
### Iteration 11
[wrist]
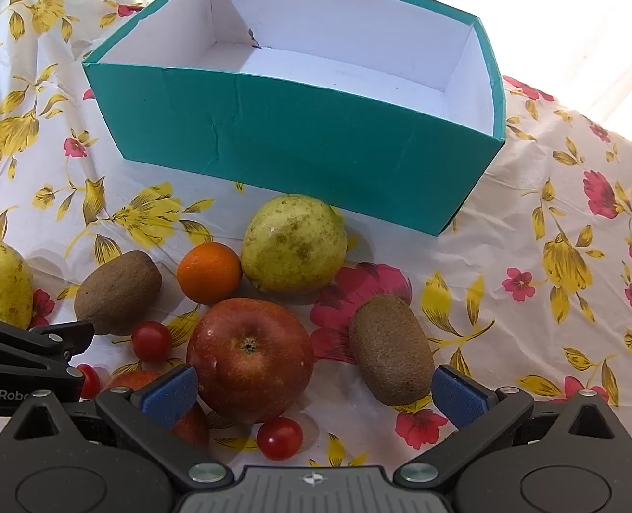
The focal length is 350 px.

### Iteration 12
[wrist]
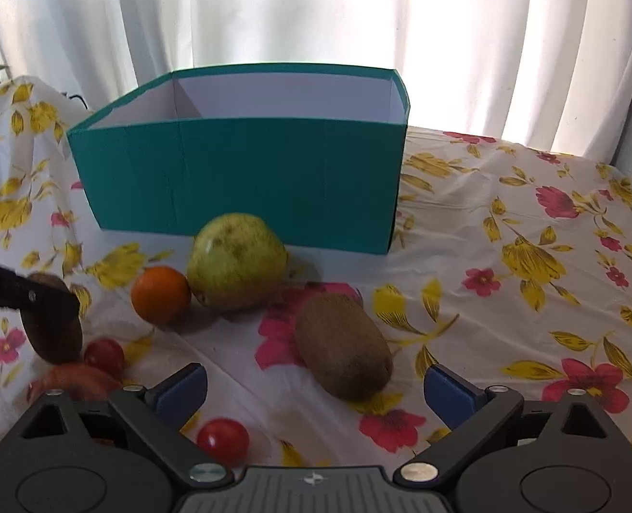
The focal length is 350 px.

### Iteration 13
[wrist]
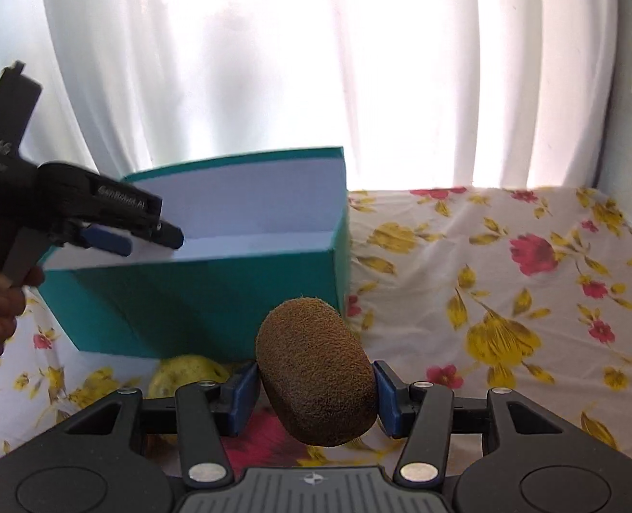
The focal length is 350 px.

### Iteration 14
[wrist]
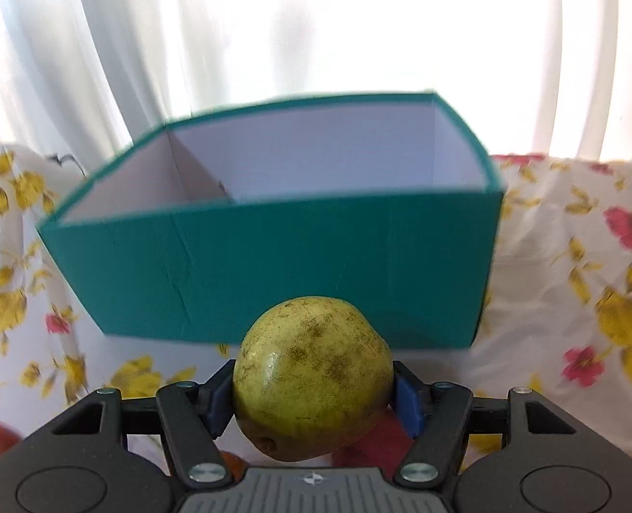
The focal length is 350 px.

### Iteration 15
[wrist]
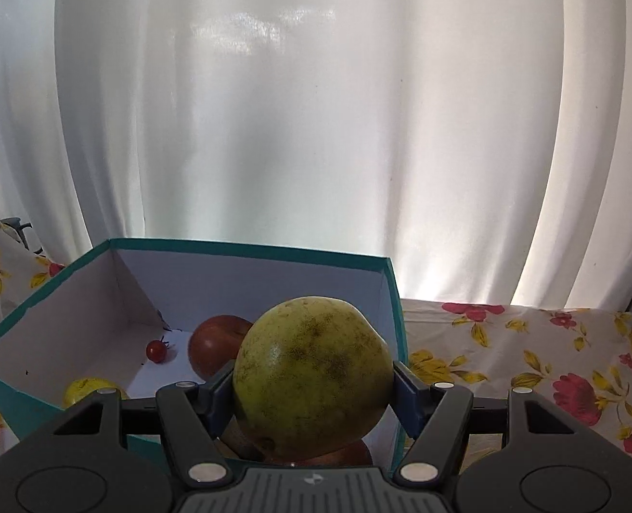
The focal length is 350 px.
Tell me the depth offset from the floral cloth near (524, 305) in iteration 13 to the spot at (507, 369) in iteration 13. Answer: -2 inches
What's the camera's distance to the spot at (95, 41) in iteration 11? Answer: 13 inches
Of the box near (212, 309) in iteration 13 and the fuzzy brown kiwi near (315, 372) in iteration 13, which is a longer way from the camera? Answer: the box
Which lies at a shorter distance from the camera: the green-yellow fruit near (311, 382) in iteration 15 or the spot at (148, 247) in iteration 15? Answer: the green-yellow fruit near (311, 382) in iteration 15
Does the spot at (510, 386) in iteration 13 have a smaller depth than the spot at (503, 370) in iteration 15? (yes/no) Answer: yes
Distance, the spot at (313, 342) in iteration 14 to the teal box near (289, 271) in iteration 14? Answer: 3 inches
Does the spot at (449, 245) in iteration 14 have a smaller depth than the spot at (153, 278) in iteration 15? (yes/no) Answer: yes
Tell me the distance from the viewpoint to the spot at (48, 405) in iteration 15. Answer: 5 inches
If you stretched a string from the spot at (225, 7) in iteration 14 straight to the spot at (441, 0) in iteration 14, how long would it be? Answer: 10 inches
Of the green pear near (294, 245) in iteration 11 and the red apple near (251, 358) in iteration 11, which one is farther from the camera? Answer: the green pear
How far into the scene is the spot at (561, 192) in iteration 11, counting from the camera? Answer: 12 inches
